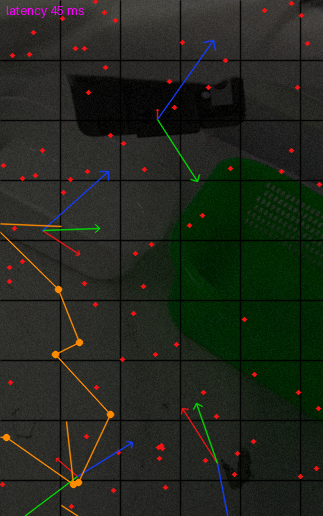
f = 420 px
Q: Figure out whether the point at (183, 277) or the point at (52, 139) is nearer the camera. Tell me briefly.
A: It looks like the point at (183, 277) is nearer.
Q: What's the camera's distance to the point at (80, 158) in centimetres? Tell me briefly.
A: Close to 54.0 centimeters.
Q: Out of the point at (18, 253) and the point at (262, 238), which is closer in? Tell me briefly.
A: It looks like the point at (18, 253) is nearer.
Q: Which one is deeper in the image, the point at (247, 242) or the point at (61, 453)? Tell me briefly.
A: The point at (247, 242) is the farther one.
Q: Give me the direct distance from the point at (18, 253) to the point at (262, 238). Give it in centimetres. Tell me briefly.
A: Straight line: 30.5 centimeters.
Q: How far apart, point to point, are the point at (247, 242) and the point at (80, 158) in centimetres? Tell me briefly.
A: Close to 24.0 centimeters.
